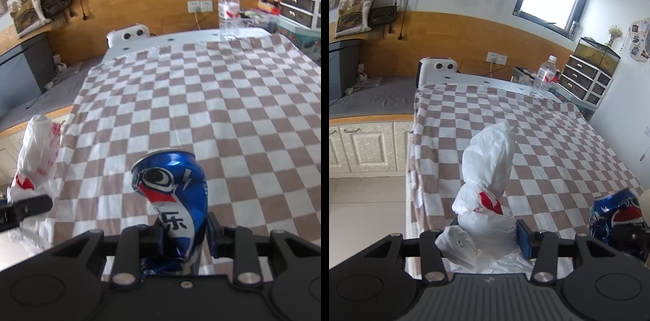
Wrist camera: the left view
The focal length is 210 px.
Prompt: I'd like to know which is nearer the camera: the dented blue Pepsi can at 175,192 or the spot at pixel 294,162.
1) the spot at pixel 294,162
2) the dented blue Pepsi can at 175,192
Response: 2

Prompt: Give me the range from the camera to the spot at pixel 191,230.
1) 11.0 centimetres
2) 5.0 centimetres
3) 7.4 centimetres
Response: 1

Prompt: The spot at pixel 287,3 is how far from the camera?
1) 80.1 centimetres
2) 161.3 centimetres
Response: 1

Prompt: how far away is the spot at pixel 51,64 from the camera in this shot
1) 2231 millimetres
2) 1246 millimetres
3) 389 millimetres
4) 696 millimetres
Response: 2

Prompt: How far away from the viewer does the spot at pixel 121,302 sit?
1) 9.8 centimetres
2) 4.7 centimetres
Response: 2

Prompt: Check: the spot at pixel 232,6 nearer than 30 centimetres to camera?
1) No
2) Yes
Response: 1

